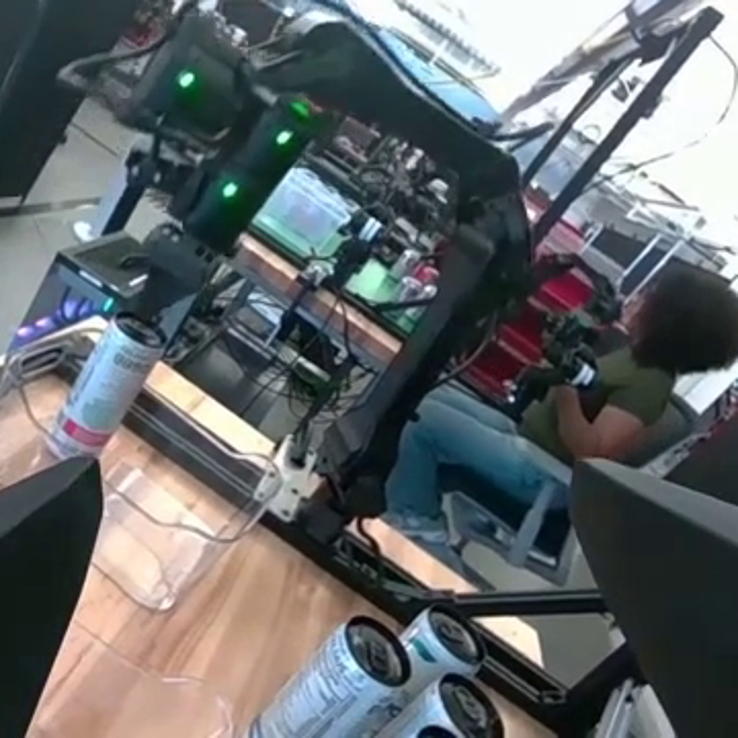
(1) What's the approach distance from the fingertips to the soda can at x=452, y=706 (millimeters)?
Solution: About 243 mm
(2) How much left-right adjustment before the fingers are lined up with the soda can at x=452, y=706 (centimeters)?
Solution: Right: 10.0 cm
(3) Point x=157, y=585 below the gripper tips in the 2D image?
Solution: Yes
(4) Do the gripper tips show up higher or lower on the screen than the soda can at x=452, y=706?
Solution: Higher
